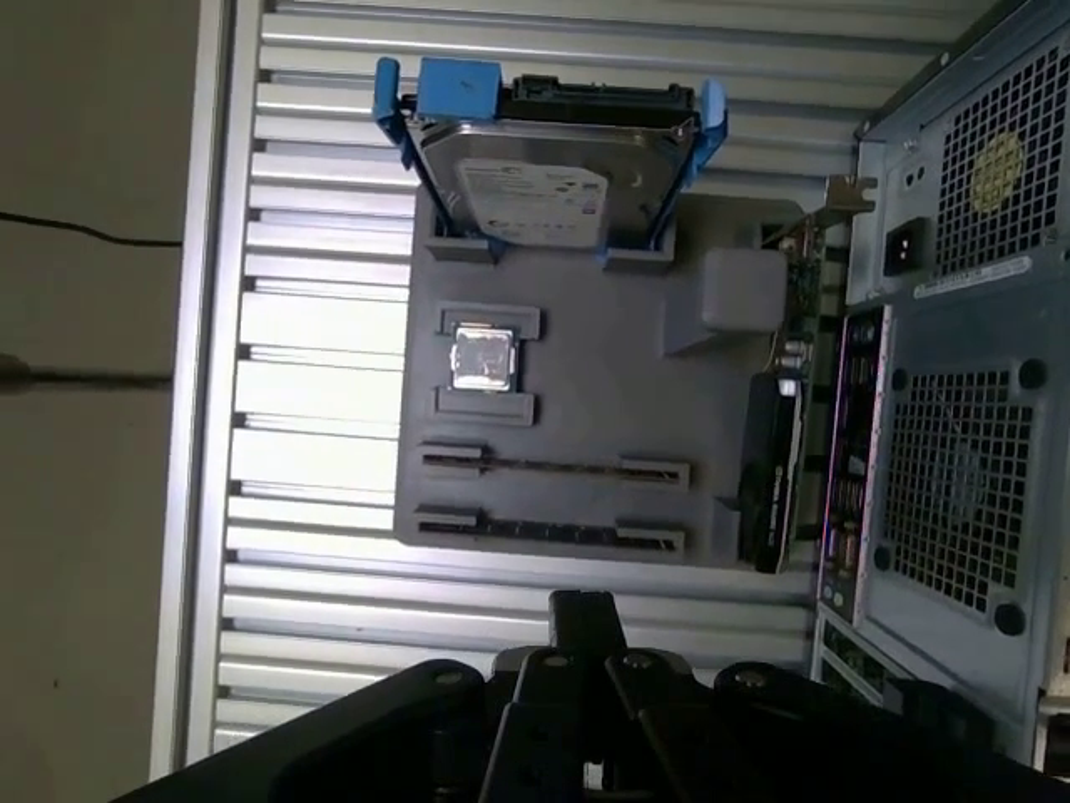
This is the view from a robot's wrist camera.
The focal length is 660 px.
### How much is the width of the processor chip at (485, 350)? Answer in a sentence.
The processor chip at (485, 350) is roughly 35 mm across.

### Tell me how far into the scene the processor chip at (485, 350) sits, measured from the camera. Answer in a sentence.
The range from the camera to the processor chip at (485, 350) is 356 mm.

